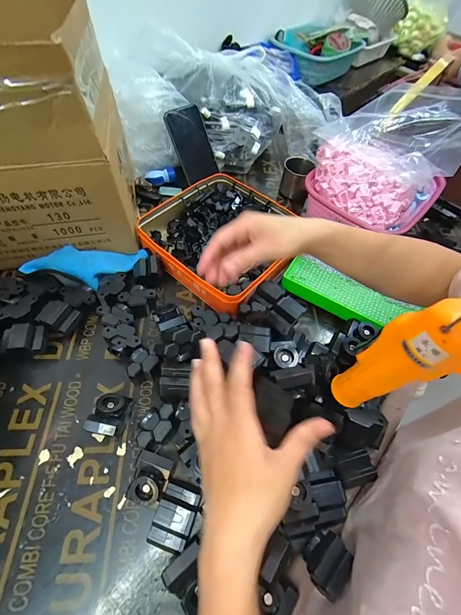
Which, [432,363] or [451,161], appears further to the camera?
[451,161]

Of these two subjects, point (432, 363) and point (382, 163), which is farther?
point (382, 163)

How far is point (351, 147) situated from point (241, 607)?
2.174 ft

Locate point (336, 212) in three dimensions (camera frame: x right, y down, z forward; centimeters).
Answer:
(20.0, -17.9, 52.6)

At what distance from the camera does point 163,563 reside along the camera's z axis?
299mm

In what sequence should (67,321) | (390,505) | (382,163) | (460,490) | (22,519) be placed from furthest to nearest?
(382,163), (67,321), (22,519), (390,505), (460,490)

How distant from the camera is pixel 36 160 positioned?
338 mm

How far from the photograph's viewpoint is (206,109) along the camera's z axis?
592 millimetres

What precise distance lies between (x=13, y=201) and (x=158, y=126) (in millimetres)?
330

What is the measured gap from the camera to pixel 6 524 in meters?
0.305

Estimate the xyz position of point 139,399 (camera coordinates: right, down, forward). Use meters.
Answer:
(-0.127, 0.129, 0.388)

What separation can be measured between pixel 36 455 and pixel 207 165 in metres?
0.614

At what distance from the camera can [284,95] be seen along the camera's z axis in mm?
623

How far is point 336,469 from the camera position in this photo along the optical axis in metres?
0.331

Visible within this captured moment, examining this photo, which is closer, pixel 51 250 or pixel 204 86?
pixel 51 250

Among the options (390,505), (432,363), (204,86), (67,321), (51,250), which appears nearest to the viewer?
(432,363)

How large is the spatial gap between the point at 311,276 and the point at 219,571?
1.433 feet

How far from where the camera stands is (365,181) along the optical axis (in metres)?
0.529

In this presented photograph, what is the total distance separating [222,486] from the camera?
0.204 m

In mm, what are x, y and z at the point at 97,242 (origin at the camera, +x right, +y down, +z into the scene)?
(-224, -109, 469)

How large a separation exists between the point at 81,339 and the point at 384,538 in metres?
0.434

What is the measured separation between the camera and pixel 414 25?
1057mm

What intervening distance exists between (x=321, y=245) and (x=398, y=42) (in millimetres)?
1365
